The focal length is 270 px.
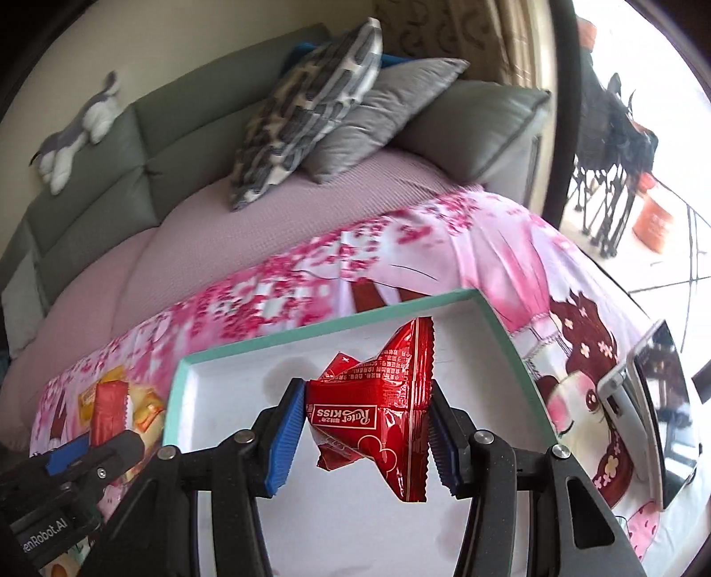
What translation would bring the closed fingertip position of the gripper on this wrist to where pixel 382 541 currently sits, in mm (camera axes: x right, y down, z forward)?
(13, 114, 4)

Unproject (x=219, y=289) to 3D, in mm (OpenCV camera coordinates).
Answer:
(-194, -33, 339)

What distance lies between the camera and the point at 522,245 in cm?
28.5

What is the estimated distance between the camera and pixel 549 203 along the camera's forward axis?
78.7 centimetres

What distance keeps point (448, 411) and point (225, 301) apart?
1.015ft

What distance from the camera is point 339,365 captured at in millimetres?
114

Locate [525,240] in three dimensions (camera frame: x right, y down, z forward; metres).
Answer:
(0.206, -0.091, 0.289)

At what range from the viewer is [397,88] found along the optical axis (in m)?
0.391

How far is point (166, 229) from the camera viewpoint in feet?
1.830

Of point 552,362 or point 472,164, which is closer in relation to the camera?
point 552,362

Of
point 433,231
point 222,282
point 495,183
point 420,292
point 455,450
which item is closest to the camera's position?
point 455,450

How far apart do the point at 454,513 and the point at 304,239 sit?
36.4cm

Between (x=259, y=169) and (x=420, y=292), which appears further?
(x=259, y=169)

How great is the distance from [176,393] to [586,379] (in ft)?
1.221

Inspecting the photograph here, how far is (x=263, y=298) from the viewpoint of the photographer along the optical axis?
0.999 ft

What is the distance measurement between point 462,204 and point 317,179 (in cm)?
25.7

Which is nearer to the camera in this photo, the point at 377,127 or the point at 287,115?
the point at 287,115

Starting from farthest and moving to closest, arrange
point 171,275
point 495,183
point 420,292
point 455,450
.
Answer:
1. point 495,183
2. point 171,275
3. point 420,292
4. point 455,450

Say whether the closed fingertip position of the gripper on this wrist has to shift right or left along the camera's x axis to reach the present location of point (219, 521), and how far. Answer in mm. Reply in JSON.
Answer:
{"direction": "left", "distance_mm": 32}

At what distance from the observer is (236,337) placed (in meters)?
0.273

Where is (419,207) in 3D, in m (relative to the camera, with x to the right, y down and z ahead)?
(0.085, -0.152, 0.366)

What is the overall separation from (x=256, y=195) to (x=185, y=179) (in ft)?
1.617

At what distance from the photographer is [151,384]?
25.2cm

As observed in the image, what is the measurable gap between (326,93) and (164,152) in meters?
0.710

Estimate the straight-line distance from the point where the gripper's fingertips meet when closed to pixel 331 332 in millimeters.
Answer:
112

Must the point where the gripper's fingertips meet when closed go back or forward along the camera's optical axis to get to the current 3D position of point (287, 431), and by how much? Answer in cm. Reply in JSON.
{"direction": "back", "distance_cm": 4.5}

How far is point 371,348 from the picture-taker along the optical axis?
234 millimetres
